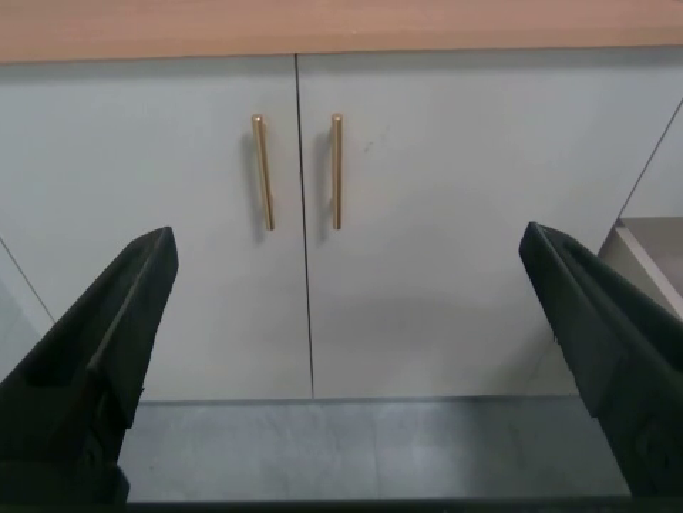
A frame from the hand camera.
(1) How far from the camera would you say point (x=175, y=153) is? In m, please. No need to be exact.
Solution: 0.50 metres
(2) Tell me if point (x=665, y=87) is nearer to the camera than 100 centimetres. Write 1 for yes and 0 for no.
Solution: 1
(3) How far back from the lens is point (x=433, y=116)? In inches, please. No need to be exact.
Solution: 19 inches
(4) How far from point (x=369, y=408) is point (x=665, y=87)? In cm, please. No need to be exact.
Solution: 77 centimetres
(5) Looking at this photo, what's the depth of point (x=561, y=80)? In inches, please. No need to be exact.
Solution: 19 inches
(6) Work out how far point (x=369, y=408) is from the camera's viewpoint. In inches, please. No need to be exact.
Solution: 39 inches
